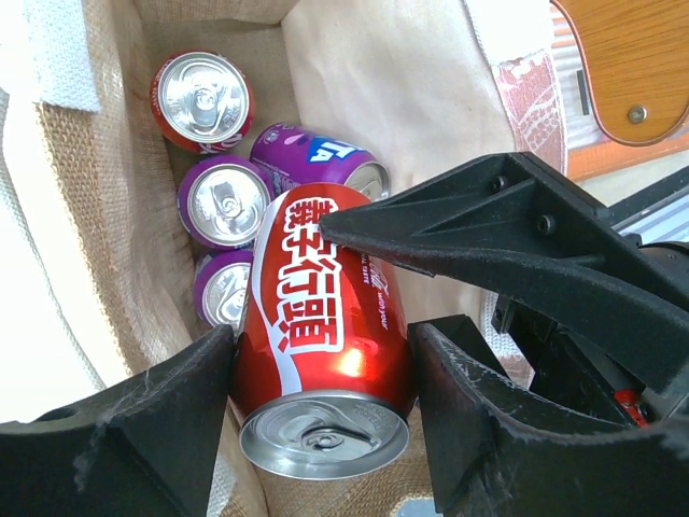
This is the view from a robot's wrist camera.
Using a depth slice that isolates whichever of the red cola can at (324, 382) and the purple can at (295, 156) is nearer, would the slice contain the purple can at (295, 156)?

no

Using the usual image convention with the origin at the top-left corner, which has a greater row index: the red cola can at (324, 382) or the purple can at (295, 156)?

the red cola can

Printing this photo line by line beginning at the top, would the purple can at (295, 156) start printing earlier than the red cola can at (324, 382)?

yes

